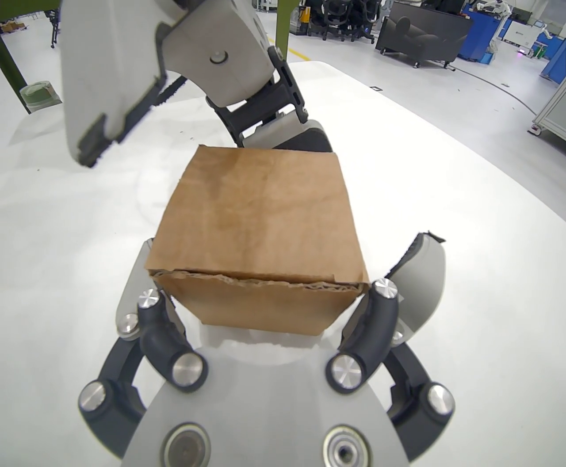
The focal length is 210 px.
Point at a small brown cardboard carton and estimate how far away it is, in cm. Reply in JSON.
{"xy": [256, 243], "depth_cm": 7.8}
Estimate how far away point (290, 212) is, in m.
0.087
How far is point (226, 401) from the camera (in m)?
0.052
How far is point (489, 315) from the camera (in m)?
0.141
